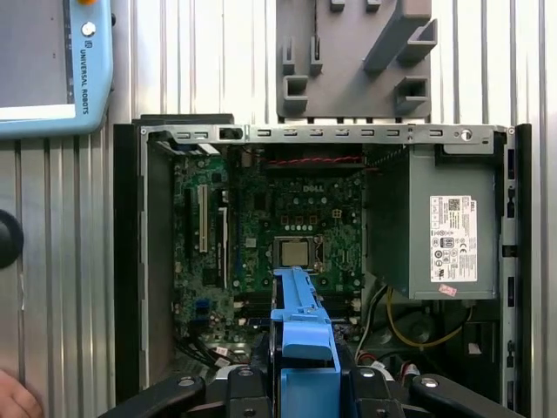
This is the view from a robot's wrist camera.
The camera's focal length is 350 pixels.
Input: Please tell me the depth of the grey power supply at x=435, y=225 as seen from the camera.
[1] 307 mm
[2] 87 mm
[3] 163 mm
[4] 46 mm
Output: 1
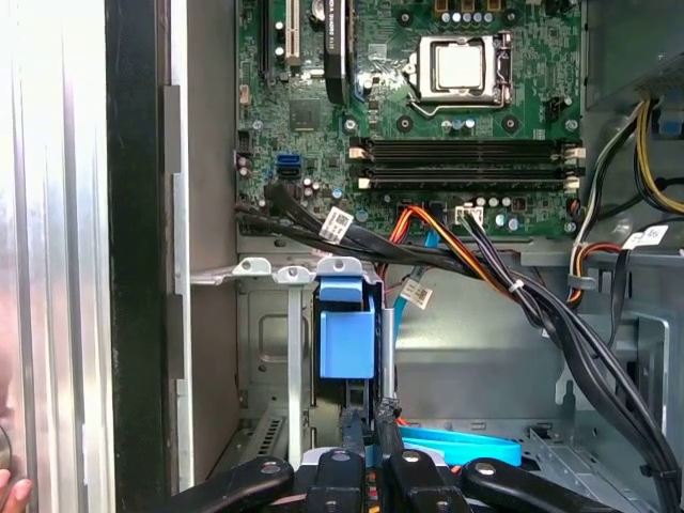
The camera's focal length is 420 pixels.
Input: Please tell me the depth of the blue-bracketed disk at x=346, y=332 as seen from the camera.
[1] 352 mm
[2] 166 mm
[3] 114 mm
[4] 242 mm
Output: 2
